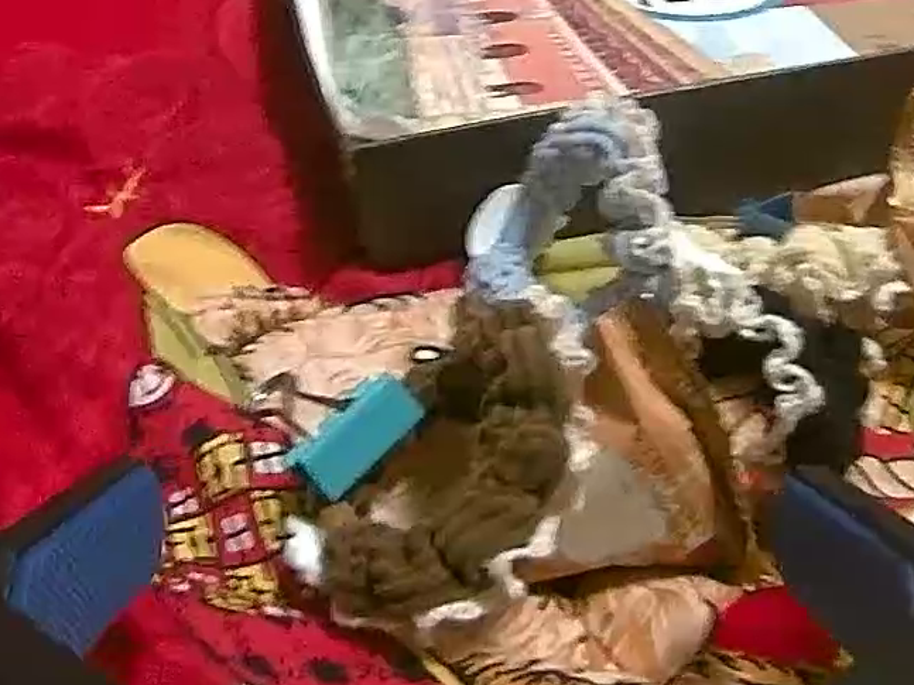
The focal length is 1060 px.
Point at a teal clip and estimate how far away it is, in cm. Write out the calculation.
Position in the image: (358, 444)
Endpoints: (306, 487), (410, 385)
Apparent size = √((410 − 306)² + (487 − 385)²) = 146 px
Actual size ≈ 2.9 cm
Distance from the camera = focal length × actual size ÷ apparent size = 1060 × 2.9 ÷ 146 = 21.1 cm
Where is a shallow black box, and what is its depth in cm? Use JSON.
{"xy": [788, 154], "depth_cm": 28.9}
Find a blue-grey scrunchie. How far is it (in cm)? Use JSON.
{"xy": [605, 168], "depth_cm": 24.6}
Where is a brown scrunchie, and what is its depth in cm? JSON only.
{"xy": [478, 493], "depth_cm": 17.6}
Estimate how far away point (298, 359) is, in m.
0.257
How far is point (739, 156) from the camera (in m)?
0.284
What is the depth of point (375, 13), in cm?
40.8
